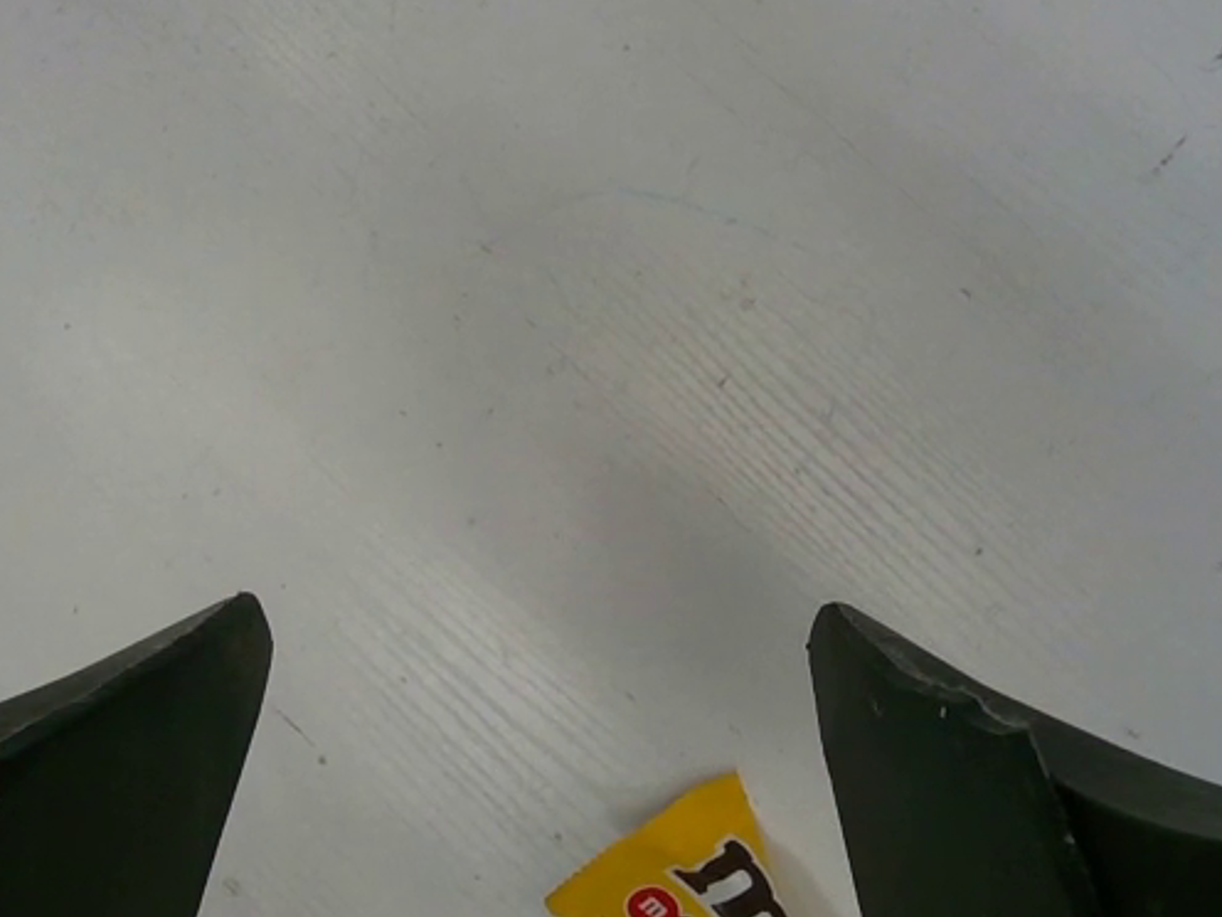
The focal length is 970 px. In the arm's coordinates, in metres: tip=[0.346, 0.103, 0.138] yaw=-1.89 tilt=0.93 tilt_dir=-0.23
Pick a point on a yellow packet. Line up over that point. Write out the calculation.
Yellow packet: pixel (678, 908)
Going straight down, the gripper lands at: (609, 594)
Offset right in the image ≈ 0.020 m
Offset up in the image ≈ -0.074 m
Image right, in the arm's axes = (cos(yaw), sin(yaw)) = (cos(-1.89), sin(-1.89)) = (-0.314, -0.949)
Image up, in the arm's axes = (-sin(yaw), cos(yaw)) = (0.949, -0.314)
Move = offset right * image right + offset up * image up = 0.020 * (-0.314, -0.949) + (-0.074) * (0.949, -0.314) = (-0.077, 0.004) m
New position = tip + move = (0.346, 0.103) + (-0.077, 0.004) = (0.269, 0.107) m
Length of the move = sqrt((-0.077)^2 + 0.004^2) = 0.077 m
Lined up before the move (within 0.02 m)? 0.077 >= 0.02, so no
